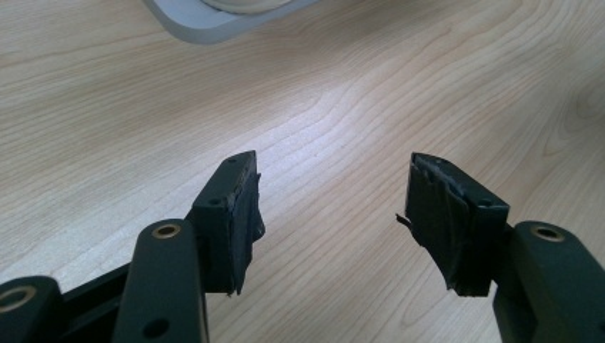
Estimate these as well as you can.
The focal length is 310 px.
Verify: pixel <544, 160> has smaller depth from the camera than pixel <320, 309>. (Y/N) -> N
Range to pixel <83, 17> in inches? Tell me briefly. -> Estimated at 6.8 inches.
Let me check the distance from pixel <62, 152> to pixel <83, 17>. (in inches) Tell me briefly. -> Best guess: 3.2 inches.
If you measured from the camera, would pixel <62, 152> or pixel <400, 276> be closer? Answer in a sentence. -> Pretty sure it's pixel <62, 152>.
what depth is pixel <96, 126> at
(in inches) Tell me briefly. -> Approximately 6.0 inches.
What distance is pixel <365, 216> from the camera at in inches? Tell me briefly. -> Around 7.0 inches.
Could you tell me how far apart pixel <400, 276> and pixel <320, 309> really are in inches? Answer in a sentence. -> I get 2.0 inches.
